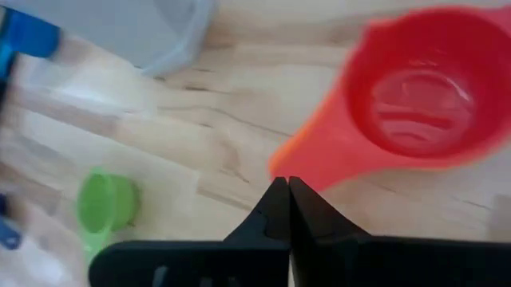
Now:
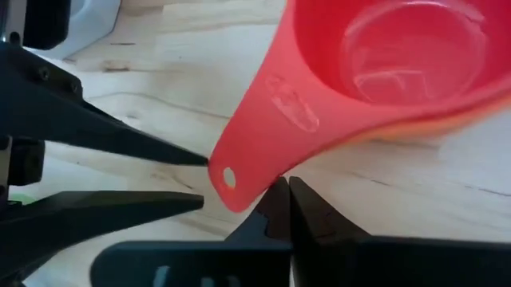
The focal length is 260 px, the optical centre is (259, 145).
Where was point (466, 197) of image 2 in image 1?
[464, 212]
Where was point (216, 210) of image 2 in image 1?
hidden
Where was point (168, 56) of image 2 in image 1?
[239, 83]
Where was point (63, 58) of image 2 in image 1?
[155, 77]
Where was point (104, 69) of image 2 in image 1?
[186, 88]
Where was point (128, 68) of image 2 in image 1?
[206, 89]
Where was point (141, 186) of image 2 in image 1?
[210, 180]
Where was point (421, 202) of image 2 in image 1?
[428, 213]
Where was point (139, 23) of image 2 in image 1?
[218, 55]
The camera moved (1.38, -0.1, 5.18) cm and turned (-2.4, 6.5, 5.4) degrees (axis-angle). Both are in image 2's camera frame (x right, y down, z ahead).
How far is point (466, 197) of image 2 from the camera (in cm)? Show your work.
Match in image 1: (464, 212)
Lens distortion: small
With the camera's turn undone = (464, 212) rotated by (2.4, -6.5, -5.4) degrees = (423, 179)
Disparity in x = 423 − 466 = -43 px
Pixels from centre = 423 − 259 = 164 px
Depth = (focal length × move right − pixels from centre × move ahead) / disparity = (260 × 1.38 − 164 × 5.18) / (-43) = (358.8 − 849.52) / (-43) = -490.72 / (-43) = 11.4 cm
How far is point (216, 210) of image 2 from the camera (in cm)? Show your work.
Match in image 1: hidden, so can't triangulate
Depth ≈ 16.0 cm
